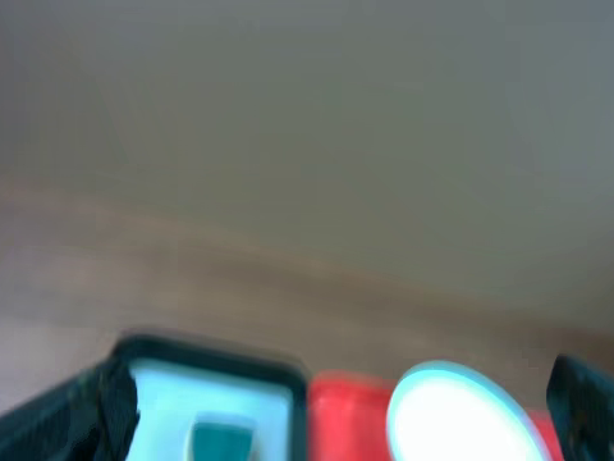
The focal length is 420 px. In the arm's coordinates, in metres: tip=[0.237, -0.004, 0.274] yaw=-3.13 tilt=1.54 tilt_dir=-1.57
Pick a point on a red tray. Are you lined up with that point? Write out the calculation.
Red tray: at (348, 397)
Going straight down, the gripper lands: below the image
Offset right in the image ≈ 0.112 m
Offset up in the image ≈ 0.255 m
Image right, in the arm's axes = (cos(yaw), sin(yaw)) = (cos(-3.13), sin(-3.13)) = (-1.000, -0.012)
Image up, in the arm's axes = (-sin(yaw), cos(yaw)) = (0.012, -1.000)
Move = offset right * image right + offset up * image up = 0.112 * (-1.000, -0.012) + 0.255 * (0.012, -1.000) = (-0.109, -0.256) m
Goal = tip + move = (0.237, -0.004) + (-0.109, -0.256) = (0.128, -0.260) m
Length of the move = sqrt((-0.109)^2 + (-0.256)^2) = 0.278 m
Lined up (within 0.02 m)? 0.278 >= 0.02, so no
